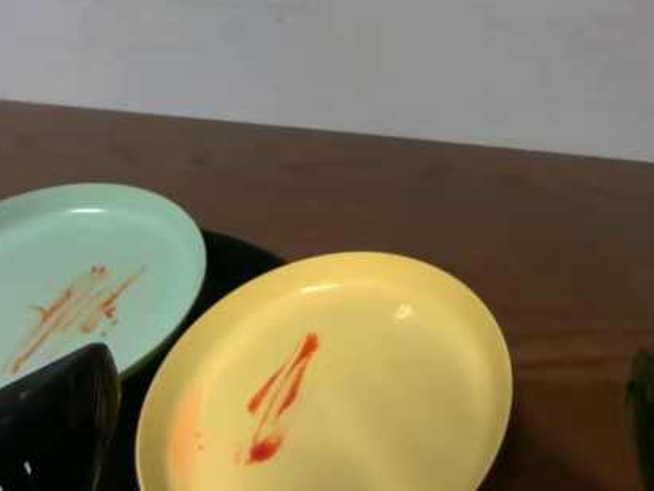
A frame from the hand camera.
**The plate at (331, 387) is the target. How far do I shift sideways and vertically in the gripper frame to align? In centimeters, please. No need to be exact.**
left by 2 cm, then down by 13 cm

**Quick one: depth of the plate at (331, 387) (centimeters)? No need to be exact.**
27 cm

